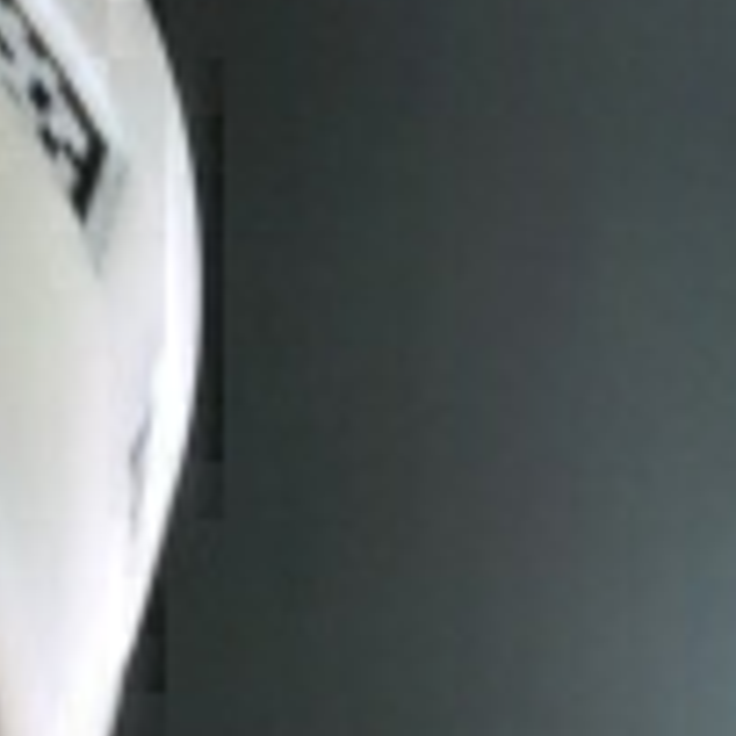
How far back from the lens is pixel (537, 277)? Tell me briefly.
I'd say 197 millimeters.
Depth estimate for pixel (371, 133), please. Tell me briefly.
189 millimeters.
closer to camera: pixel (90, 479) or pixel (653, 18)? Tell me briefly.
Pixel (90, 479) is closer to the camera.
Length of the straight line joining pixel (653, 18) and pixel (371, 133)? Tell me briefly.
Somewhere around 47 millimeters.
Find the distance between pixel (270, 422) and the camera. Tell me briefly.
193 millimeters.
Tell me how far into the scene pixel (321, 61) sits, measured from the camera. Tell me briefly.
About 186 millimeters from the camera.
